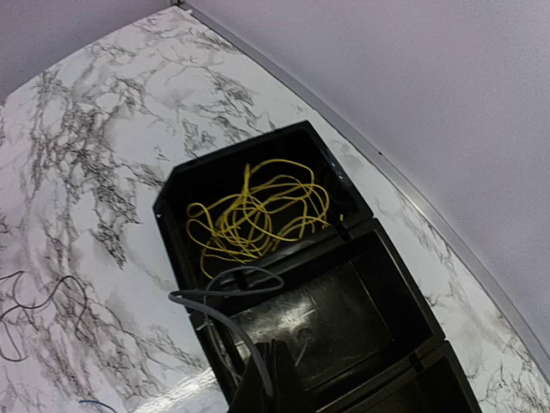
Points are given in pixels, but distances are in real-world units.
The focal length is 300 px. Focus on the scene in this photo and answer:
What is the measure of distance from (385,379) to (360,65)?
33.3 centimetres

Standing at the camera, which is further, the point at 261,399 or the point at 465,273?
the point at 465,273

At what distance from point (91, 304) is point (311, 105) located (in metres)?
0.388

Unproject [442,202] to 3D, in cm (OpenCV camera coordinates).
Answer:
(21.9, -0.2, 33.0)

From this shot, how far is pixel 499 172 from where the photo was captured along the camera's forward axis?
0.236 m

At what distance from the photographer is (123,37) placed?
20.79 inches

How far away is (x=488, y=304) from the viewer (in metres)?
0.274

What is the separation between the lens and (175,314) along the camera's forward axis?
27.5cm

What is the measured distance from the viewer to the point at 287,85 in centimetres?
43.7

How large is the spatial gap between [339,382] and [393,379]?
7.6 centimetres

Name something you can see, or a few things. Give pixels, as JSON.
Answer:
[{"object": "thin dark wire", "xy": [174, 298]}, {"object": "tangled yellow wire", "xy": [250, 220]}]

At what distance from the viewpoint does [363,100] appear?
36.0 centimetres

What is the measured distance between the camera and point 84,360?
24.5 centimetres

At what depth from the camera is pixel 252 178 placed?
12.83 inches

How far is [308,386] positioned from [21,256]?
1.252ft

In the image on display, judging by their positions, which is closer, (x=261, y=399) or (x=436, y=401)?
(x=261, y=399)

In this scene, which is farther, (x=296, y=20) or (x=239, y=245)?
(x=296, y=20)

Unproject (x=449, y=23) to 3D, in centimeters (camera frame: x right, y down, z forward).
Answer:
(16.4, -16.4, 20.0)
